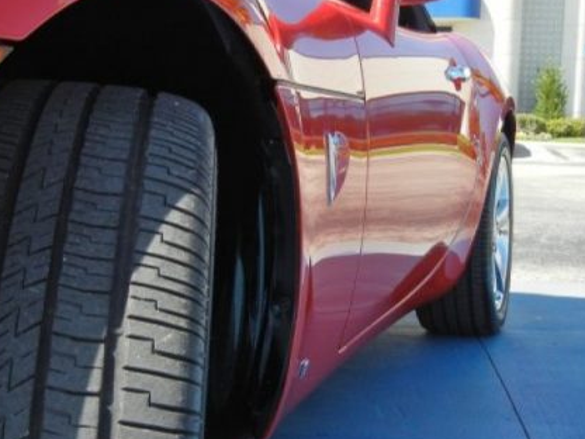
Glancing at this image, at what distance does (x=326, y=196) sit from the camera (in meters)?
1.80

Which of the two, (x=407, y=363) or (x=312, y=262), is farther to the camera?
(x=407, y=363)

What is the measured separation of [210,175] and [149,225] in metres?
0.14

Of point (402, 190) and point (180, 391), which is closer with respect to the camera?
point (180, 391)

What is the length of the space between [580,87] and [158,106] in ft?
96.0

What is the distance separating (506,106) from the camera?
3919 millimetres

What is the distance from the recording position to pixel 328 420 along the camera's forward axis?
9.45 feet

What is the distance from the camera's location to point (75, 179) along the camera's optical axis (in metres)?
1.21

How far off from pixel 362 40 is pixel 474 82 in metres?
1.23

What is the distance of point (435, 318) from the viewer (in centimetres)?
387

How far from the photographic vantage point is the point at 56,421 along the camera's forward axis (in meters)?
1.09

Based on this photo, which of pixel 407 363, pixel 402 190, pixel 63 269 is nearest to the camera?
pixel 63 269

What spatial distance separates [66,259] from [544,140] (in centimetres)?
2579

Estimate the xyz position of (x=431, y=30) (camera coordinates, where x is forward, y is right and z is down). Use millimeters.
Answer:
(3528, 464, -634)

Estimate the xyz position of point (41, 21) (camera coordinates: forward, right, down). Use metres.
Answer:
(1.05, -0.25, -0.20)

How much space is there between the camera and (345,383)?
129 inches

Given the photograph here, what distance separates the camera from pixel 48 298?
113 centimetres

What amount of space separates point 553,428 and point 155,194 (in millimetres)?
1943

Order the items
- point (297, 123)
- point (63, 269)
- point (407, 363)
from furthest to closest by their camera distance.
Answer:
point (407, 363) → point (297, 123) → point (63, 269)

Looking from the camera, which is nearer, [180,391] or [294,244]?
[180,391]

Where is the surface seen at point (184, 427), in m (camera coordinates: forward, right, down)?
(1.15, -0.12, 0.23)

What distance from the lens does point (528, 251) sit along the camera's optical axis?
6504 millimetres

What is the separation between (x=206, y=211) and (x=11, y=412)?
0.34 meters
